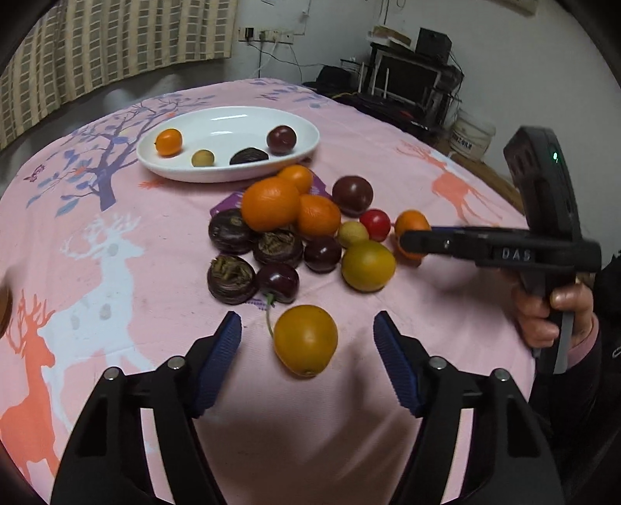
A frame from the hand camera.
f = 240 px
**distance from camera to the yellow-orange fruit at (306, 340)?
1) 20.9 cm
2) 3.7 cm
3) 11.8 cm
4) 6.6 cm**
3) 11.8 cm

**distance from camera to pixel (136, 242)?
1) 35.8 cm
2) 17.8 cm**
2) 17.8 cm

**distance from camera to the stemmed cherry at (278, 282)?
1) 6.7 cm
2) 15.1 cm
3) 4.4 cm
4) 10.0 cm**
2) 15.1 cm

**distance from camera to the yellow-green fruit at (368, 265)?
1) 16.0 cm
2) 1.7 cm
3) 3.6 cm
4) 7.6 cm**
1) 16.0 cm

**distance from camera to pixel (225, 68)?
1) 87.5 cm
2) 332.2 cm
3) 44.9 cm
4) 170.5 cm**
1) 87.5 cm

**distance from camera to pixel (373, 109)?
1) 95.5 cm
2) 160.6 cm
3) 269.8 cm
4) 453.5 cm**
1) 95.5 cm

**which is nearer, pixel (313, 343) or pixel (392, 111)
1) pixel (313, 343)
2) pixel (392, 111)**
1) pixel (313, 343)

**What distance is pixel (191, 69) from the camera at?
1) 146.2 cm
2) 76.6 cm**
2) 76.6 cm

